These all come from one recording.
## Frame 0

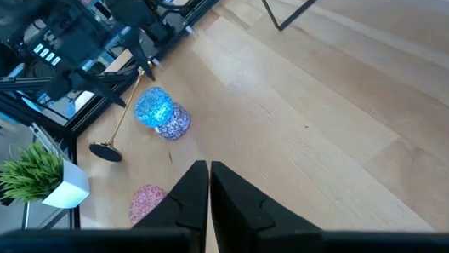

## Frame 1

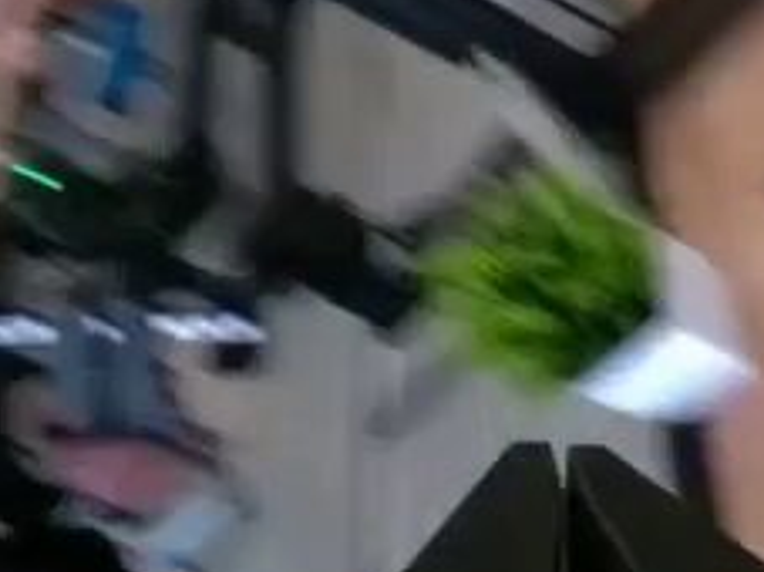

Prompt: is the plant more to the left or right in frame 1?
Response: Right

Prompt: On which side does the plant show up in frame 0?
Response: Left

